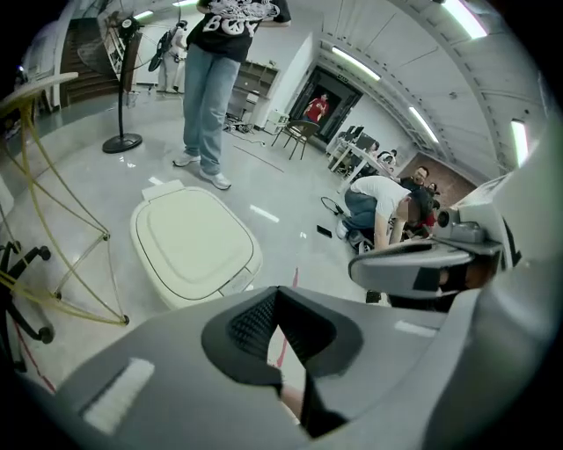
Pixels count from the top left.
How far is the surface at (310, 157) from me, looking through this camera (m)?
Approximately 2.800 metres.
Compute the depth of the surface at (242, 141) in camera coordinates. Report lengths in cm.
Approximately 169.1 centimetres.
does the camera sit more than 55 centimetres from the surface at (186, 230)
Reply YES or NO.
NO.
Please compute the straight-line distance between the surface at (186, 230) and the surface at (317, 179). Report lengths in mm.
Approximately 2079 millimetres.
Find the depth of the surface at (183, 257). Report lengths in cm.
Approximately 19.3 centimetres.
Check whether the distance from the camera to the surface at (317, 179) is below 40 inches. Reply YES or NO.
NO.
